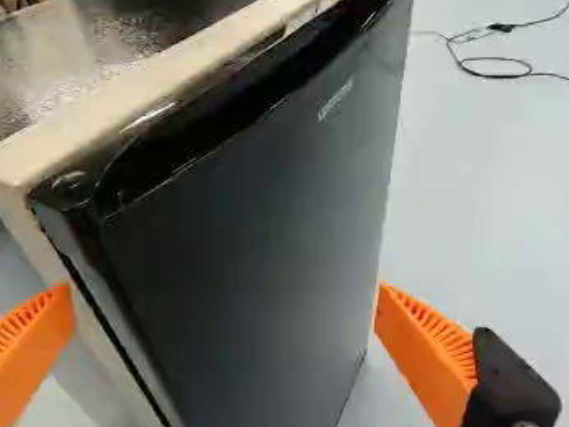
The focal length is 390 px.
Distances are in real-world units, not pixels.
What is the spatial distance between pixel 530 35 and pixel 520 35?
0.047 metres

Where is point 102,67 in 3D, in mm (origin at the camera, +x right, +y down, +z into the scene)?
(-127, -102, 256)

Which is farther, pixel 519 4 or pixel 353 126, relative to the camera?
pixel 519 4

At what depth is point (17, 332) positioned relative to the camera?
12.8cm

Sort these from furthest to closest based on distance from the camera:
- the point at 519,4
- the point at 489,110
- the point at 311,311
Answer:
1. the point at 519,4
2. the point at 489,110
3. the point at 311,311

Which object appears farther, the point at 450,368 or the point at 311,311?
the point at 311,311

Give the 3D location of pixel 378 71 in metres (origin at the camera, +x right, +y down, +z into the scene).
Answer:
(0.093, -0.142, 0.405)

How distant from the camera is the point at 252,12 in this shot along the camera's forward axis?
0.317 m

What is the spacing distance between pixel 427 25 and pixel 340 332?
2.590m

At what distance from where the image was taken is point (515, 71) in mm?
2019

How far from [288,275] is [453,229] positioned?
0.999 meters

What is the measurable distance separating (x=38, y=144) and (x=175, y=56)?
0.386 feet

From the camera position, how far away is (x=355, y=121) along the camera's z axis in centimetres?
38.5

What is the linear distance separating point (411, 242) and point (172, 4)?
0.987 metres

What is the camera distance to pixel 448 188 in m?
1.371

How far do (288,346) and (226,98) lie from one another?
279 mm

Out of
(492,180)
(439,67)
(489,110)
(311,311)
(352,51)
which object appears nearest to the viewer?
(352,51)

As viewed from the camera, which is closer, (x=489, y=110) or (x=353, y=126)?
(x=353, y=126)

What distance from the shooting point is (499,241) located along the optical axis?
1187 mm

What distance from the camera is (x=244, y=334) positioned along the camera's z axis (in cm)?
30.5

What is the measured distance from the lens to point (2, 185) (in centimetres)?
15.8

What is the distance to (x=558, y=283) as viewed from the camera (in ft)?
3.521

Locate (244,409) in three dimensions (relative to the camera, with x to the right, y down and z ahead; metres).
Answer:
(-0.037, 0.178, 0.354)
